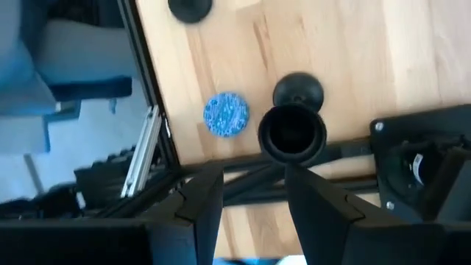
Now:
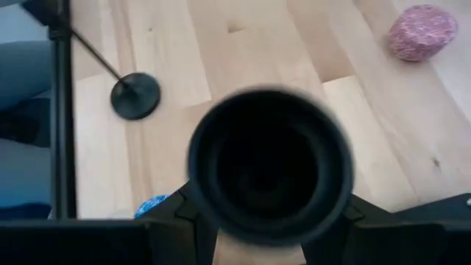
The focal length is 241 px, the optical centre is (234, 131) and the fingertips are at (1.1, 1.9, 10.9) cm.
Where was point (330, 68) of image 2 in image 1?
out of view
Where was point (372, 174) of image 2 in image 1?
[403, 78]
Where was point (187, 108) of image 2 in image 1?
[235, 11]
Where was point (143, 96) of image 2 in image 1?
[197, 0]
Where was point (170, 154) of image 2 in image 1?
[225, 55]
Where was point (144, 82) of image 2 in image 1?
out of view
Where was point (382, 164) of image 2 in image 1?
[416, 69]
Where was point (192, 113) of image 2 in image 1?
[240, 17]
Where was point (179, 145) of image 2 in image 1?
[232, 47]
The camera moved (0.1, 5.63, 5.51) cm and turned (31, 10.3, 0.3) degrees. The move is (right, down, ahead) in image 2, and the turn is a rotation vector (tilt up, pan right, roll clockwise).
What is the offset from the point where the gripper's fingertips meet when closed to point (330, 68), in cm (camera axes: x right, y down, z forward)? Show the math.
In image 1: out of view, so can't triangulate
Estimated depth ≈ 31.0 cm
Right of the camera ≈ 12.5 cm
Down from the camera ≈ -8.1 cm
From the fingertips = (right, down, depth) - fingertips = (12.5, -8.1, 31.0) - (1.1, 1.9, 10.9) = (11.4, -10.0, 20.1) cm
If I closed now, would that point be between the fingertips? no
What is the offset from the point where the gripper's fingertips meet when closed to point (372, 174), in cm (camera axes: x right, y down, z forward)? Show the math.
In image 1: (403, 78)
Lens distortion: small
Corrected for the turn = (403, 78) rotated by (-31, -10.3, -0.3) degrees = (348, 210)
Shift in y = 210 - 174 = 36 px
Pixels from centre = 210 - 131 = 79 px
Depth = (focal length · move down - pixels from centre · move ahead) / shift = (241 · 5.63 - 79 · 5.51) / 36 = (1356.83 - 435.29) / 36 = 921.54 / 36 = 25.6 cm
Right of the camera ≈ 14.8 cm
Down from the camera ≈ 4.6 cm
From the fingertips = (right, down, depth) - fingertips = (14.8, 4.6, 25.6) - (1.1, 1.9, 10.9) = (13.7, 2.7, 14.7) cm
If I closed now, would that point be between the fingertips? no
